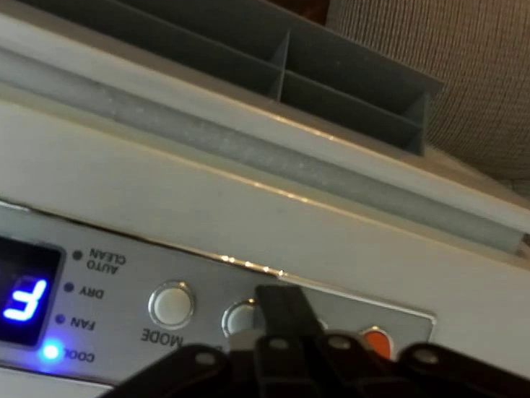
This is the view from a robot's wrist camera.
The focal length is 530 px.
(1) If the camera rolled a half turn around its lens axis, which side of the image would the white button at (172,302) be on, right or left?
a: left b: right
Solution: b: right
(2) If you counted objects on each side of the photo's vertical midline, which side's count, left or right, would leave out the white button at (172,302)?
a: right b: left
Solution: a: right
